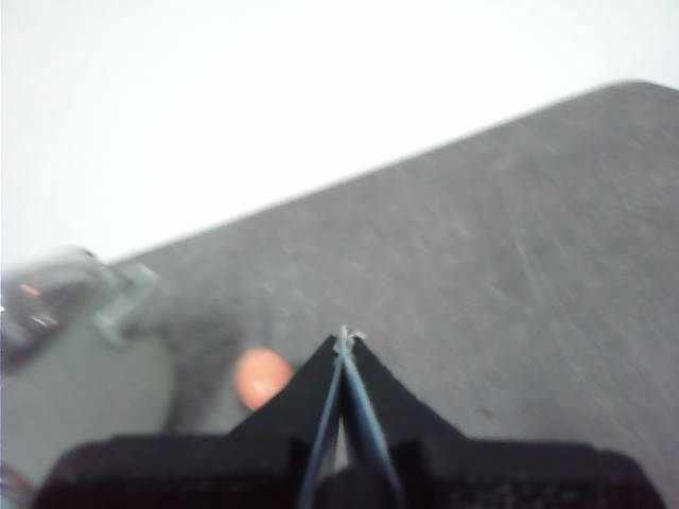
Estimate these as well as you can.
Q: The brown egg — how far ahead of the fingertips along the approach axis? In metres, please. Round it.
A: 0.19 metres forward.
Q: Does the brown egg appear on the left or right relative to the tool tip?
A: Confirmed: left.
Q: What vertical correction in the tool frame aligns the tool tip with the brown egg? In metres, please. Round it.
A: Shift 0.14 metres down to line up.
